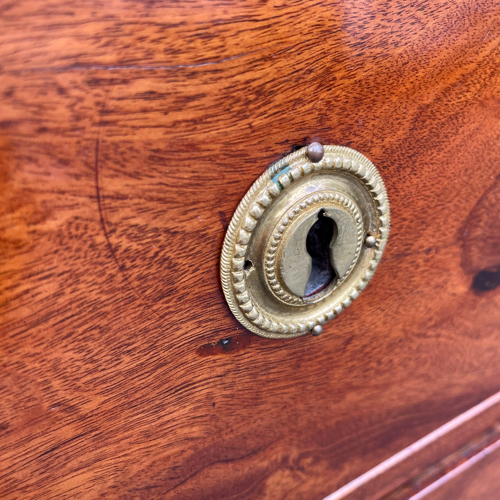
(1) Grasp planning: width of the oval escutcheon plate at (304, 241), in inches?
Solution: 1.7 in.
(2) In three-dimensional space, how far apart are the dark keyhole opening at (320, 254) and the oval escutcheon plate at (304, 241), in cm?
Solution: 1.1 cm.
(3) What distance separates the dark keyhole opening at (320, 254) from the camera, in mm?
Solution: 156 mm.
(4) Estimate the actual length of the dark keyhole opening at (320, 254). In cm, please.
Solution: 1.8 cm.
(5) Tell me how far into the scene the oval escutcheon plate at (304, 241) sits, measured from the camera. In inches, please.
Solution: 5.8 in.
